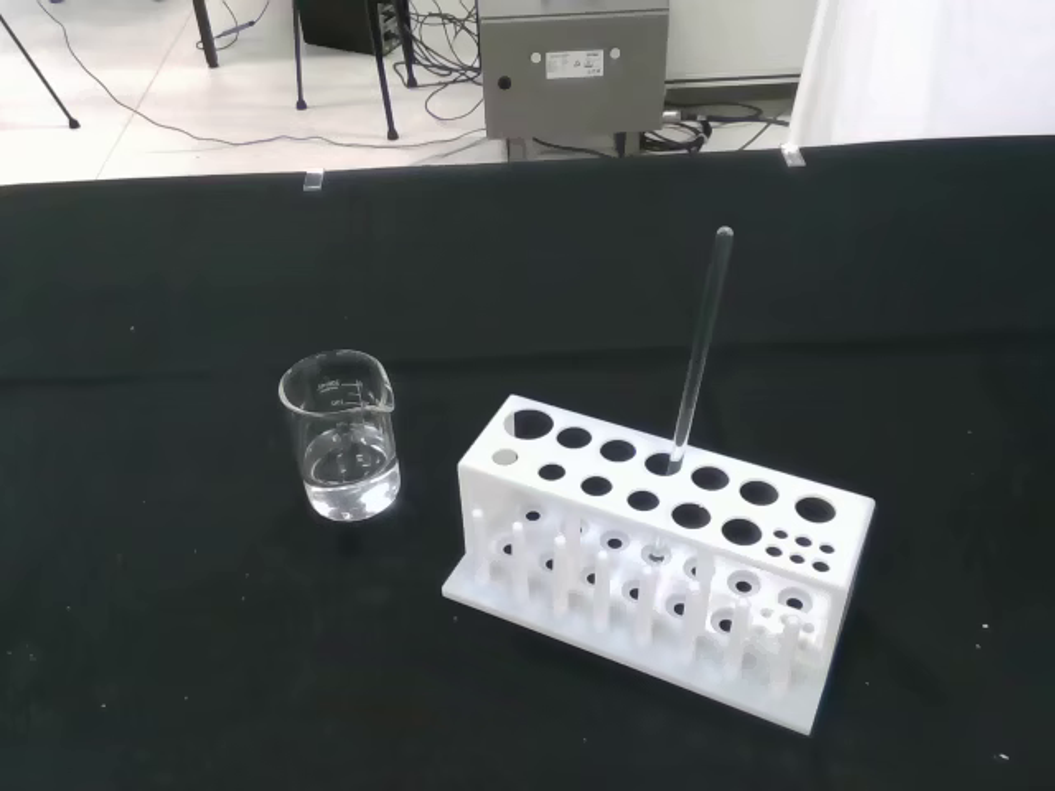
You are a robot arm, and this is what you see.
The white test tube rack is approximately twelve centimetres in width.
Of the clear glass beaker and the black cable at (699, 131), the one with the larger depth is the black cable.
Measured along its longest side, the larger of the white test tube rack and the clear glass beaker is the white test tube rack.
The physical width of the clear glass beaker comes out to six centimetres.
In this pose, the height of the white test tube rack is nine centimetres.
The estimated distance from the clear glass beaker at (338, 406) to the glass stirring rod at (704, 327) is twenty-eight centimetres.
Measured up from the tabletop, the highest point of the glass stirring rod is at twenty-five centimetres.
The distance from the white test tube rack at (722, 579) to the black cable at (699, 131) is two hundred forty-eight centimetres.
